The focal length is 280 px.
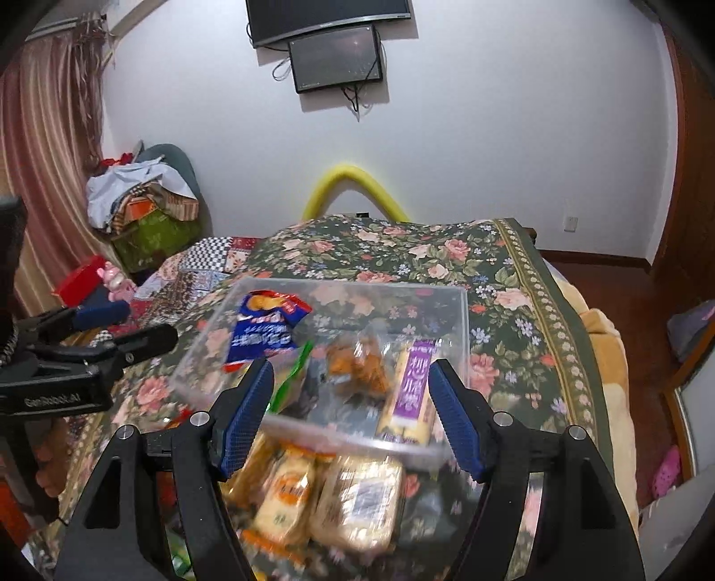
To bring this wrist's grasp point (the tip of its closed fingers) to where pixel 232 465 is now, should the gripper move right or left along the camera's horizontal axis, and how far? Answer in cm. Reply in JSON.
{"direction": "left", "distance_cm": 3.3}

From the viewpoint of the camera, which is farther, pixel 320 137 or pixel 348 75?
pixel 320 137

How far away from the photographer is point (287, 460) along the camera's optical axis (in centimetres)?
19.7

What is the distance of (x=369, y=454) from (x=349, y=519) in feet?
0.171

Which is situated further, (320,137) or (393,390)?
(320,137)

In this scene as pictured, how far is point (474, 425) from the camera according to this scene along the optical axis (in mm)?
70

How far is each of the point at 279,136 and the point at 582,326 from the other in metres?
1.412

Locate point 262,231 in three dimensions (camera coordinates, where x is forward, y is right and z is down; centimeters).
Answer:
(156.3, -51.5, -38.7)

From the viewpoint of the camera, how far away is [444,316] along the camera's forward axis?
0.273 meters

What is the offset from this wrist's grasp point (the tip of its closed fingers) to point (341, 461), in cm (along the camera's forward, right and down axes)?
(5.2, -0.7, 8.6)

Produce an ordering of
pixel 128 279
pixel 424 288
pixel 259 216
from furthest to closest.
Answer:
pixel 259 216, pixel 128 279, pixel 424 288

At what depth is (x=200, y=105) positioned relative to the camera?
3.582 feet

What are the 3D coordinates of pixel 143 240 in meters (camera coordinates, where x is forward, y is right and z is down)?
(1.156, -1.099, -0.302)

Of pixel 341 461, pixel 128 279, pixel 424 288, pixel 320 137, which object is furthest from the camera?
pixel 320 137

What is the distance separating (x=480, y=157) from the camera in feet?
3.572

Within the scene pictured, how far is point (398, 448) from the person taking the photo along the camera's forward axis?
0.155 meters

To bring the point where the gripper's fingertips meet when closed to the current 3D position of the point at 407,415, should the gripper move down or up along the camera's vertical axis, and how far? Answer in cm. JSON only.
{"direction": "down", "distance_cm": 6.3}

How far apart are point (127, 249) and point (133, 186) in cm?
36.6

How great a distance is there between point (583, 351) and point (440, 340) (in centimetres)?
17.9

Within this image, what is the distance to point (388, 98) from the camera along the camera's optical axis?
1.001 m

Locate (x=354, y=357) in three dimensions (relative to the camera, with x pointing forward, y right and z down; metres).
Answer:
(0.232, 0.004, 0.052)

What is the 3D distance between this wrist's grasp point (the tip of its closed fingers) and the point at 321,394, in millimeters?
155

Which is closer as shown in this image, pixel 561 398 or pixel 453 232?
pixel 561 398

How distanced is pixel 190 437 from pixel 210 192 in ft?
5.656

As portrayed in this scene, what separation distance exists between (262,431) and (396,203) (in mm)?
1301

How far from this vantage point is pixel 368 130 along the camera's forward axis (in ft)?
3.669

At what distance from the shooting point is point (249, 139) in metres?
1.215
